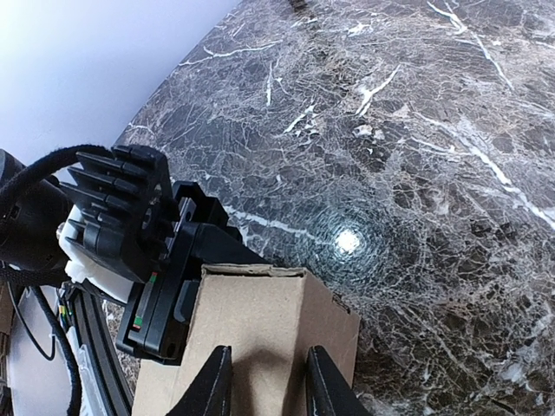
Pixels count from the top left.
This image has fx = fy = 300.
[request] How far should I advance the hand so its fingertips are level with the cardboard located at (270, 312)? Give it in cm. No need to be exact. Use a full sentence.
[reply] Depth-wise, along the approach, the cardboard located at (270, 312) lies in front of the fingers by 1cm.
